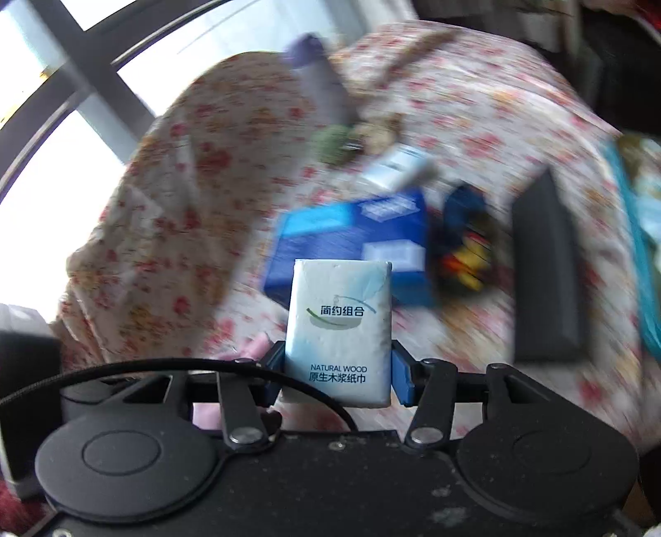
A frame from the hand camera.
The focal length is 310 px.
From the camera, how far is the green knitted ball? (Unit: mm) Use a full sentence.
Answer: By my estimate, the green knitted ball is 394 mm from the camera.
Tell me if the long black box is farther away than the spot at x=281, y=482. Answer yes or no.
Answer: Yes.
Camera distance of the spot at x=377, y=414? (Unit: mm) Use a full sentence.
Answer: The camera sees the spot at x=377, y=414 at a depth of 224 mm.
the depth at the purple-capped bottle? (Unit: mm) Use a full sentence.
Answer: The distance between the lens and the purple-capped bottle is 370 mm.
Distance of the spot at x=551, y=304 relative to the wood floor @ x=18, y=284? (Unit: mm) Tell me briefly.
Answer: The camera can't see the wood floor from here.
